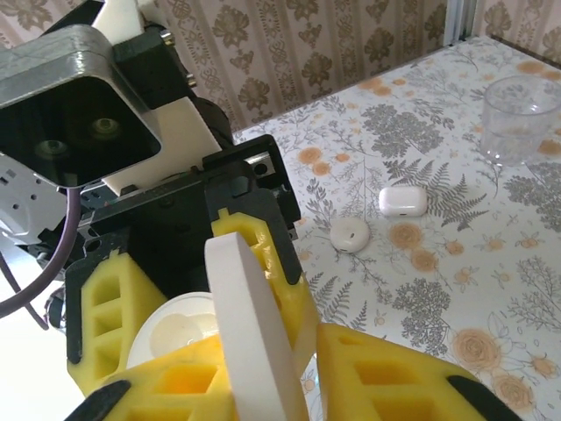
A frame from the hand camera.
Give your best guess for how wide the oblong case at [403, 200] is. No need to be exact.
I'd say 4 cm.
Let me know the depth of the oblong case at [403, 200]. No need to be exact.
The camera is 44 cm from the oblong case at [403, 200].
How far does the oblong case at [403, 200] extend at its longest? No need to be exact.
That's around 6 cm.
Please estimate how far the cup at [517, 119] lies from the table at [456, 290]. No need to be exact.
About 21 cm.
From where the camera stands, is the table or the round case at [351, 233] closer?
Pretty sure it's the table.
